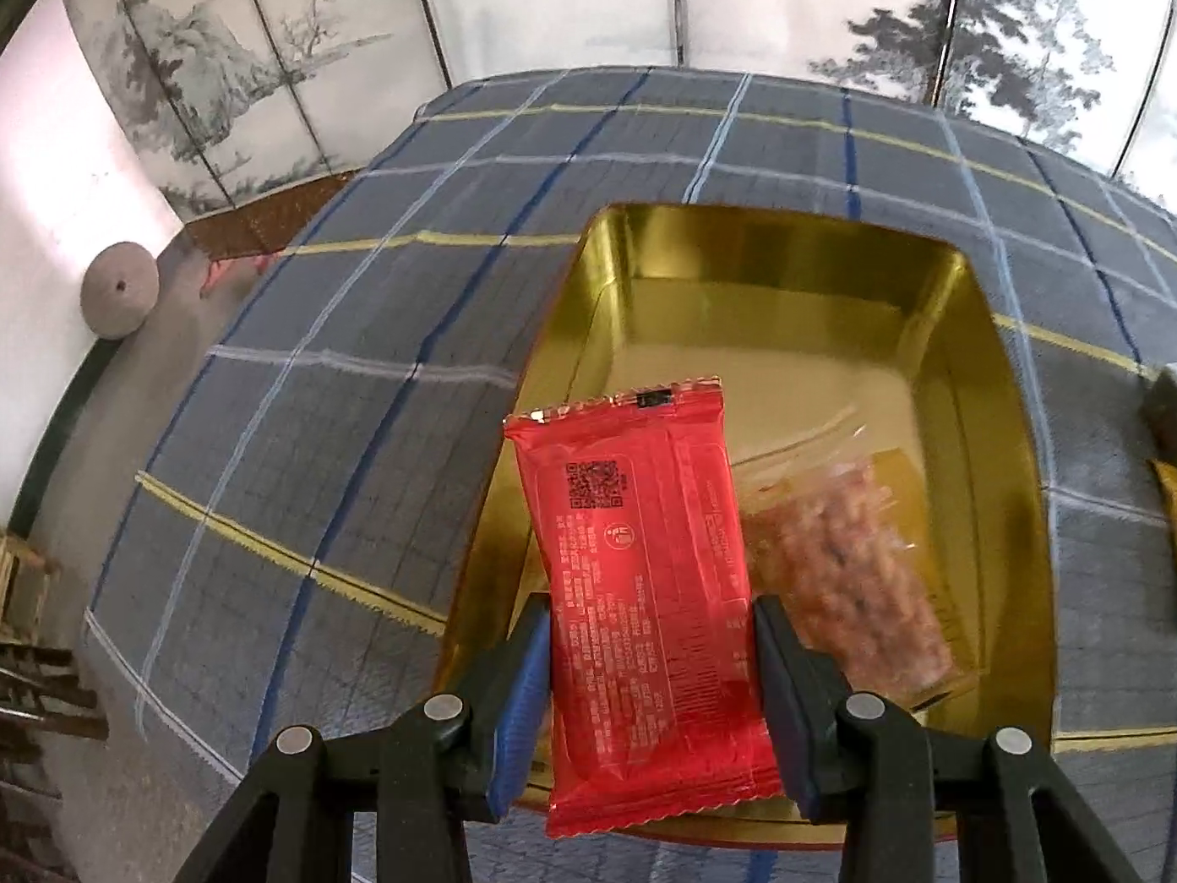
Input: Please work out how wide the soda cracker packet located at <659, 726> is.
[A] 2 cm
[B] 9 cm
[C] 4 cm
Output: C
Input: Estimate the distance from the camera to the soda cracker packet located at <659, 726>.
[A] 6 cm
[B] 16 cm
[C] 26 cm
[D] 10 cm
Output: D
